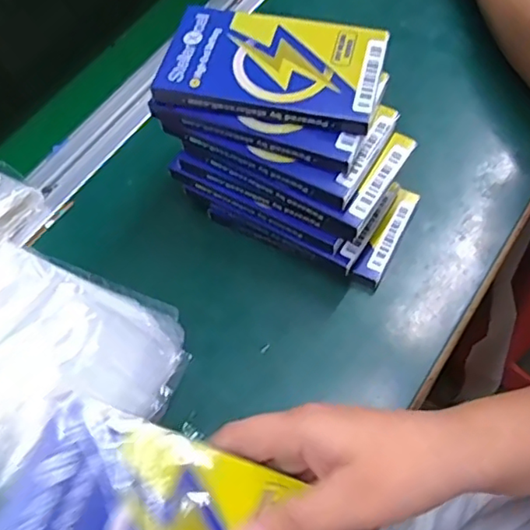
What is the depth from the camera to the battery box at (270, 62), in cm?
36.0
